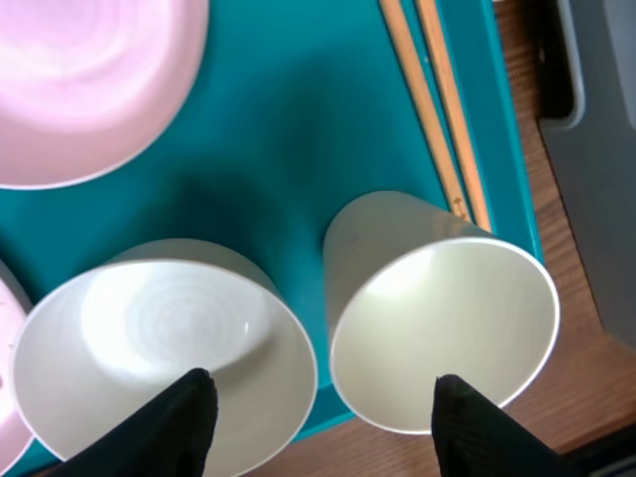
Of the spot at pixel x=587, y=342 and the spot at pixel x=277, y=357, the camera is closer to the spot at pixel x=277, y=357.
From the viewpoint of this photo, the spot at pixel x=122, y=145 is 0.147 metres away.
The depth of the spot at pixel x=184, y=36 is 0.158 metres.
Seen from the camera, the spot at pixel x=521, y=452 lies at a depth of 0.060 metres.
The camera is separated from the spot at pixel x=292, y=215 by 0.204 metres.
The distance between the camera and the spot at pixel x=504, y=305 comes out to 0.164 metres.
Measured point to point, the spot at pixel x=587, y=342 and the spot at pixel x=277, y=357 are 0.195 metres apart.
